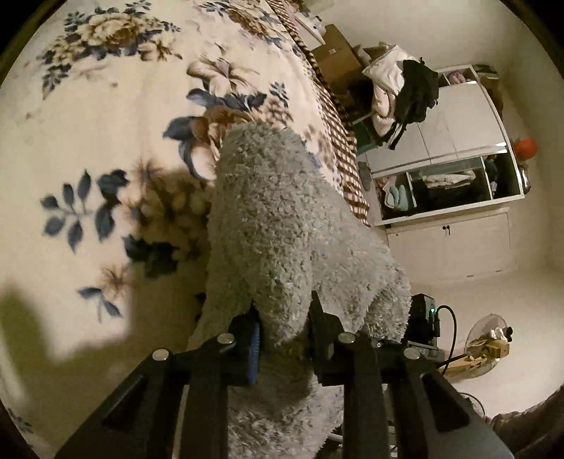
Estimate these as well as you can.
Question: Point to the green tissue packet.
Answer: I'd need a view that shows the green tissue packet, and this one doesn't.

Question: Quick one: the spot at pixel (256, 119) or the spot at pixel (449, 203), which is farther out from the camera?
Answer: The spot at pixel (449, 203) is further away.

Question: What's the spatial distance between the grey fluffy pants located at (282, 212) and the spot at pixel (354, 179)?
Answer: About 52.2 cm.

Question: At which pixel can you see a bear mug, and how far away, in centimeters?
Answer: No bear mug in view, so I can't say.

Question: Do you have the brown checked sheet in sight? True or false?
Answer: True

